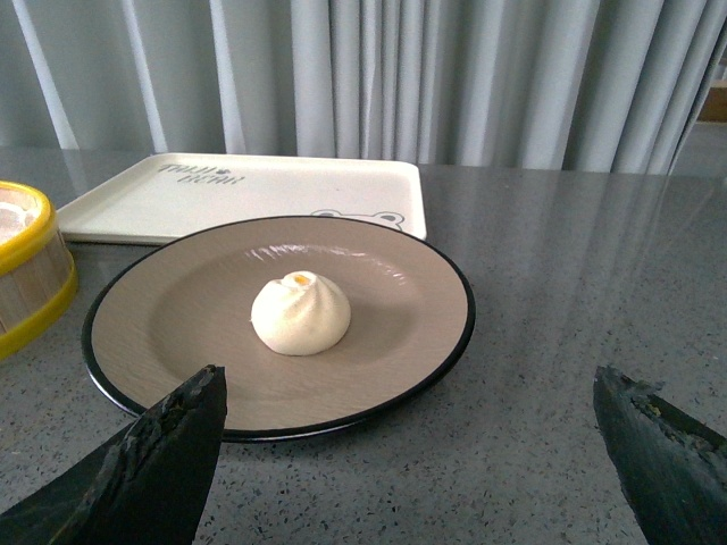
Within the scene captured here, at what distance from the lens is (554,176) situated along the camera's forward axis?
2.166 ft

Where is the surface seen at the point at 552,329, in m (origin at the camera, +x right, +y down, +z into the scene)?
(0.138, 0.038, 0.330)

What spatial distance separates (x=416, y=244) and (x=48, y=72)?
649mm

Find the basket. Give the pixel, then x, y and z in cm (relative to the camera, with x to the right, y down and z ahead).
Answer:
(28,279), at (-22.6, 0.1, 30.2)

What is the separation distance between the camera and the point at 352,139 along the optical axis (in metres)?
0.687

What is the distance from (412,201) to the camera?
21.05 inches

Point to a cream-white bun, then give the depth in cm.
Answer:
(300, 312), 25.4 cm

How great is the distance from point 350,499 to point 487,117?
59.2 centimetres

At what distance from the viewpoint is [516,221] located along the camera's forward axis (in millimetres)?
507

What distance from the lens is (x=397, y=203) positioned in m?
0.533

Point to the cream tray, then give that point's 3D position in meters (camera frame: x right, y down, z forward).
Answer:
(245, 193), at (-0.146, -0.105, 0.559)

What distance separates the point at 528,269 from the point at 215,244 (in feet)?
0.889

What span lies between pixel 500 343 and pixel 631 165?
1.724 feet

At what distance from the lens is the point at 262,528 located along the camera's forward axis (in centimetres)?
19.8

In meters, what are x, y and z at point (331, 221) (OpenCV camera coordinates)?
(-0.026, -0.045, 0.364)

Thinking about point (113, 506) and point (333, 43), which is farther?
point (333, 43)

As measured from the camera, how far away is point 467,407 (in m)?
0.262

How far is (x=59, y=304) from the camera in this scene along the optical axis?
1.098 feet

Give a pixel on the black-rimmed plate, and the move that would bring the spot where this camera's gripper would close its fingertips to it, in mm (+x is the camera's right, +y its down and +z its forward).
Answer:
(172, 308), offset (-130, -3, 187)

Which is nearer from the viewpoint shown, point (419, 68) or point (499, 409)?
point (499, 409)

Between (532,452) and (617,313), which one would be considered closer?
(532,452)
